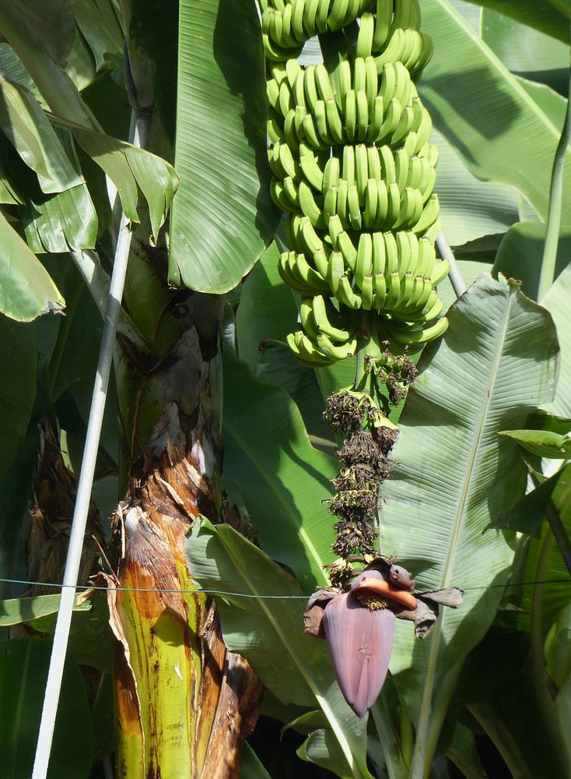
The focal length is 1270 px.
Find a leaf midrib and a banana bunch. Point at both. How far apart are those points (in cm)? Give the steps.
Leaf midrib: at (475, 449), depth ≈ 315.4 cm
Banana bunch: at (345, 106), depth ≈ 289.4 cm
Difference in the image plane ≈ 85.7 cm
Depth difference = 315.4 - 289.4 = 26.0 cm
Distance = √(difference in the image plane² + depth difference²) = √(85.7² + 26.0²) = 89.6 cm
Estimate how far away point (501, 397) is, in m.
3.124
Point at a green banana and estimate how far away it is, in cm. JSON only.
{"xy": [363, 259], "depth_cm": 279.6}
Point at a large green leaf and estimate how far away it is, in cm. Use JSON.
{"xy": [463, 479], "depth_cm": 318.1}
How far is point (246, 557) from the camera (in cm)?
316.4
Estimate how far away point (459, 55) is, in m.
4.059
